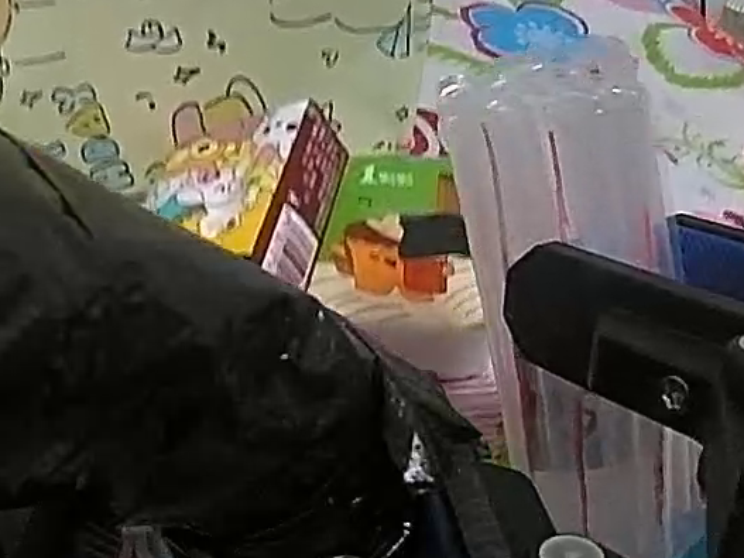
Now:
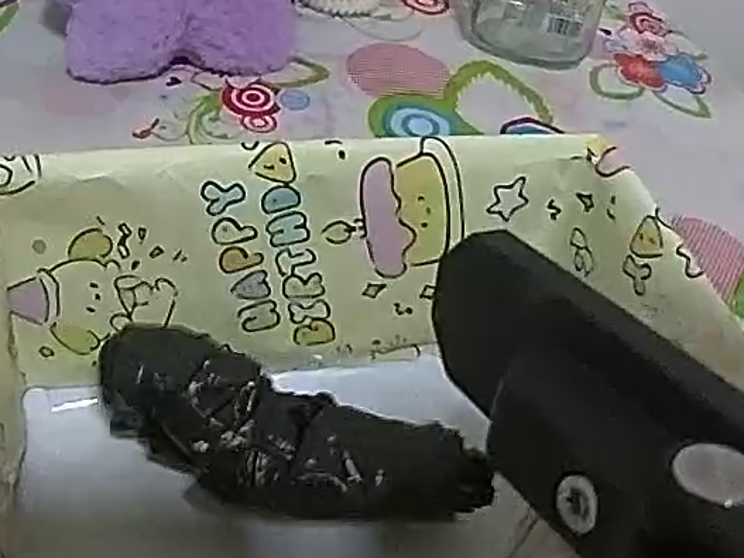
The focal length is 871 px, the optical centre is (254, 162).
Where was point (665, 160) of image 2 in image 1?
out of view
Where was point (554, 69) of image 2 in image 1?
out of view
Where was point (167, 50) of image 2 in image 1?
out of view
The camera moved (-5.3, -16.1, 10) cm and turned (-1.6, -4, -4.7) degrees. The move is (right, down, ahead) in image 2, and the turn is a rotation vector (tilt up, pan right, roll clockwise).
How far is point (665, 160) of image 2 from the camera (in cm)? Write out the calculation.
In image 1: out of view, so can't triangulate
Estimated depth: about 41.3 cm
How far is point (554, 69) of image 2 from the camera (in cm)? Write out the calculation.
In image 1: out of view, so can't triangulate
Estimated depth: about 47.6 cm
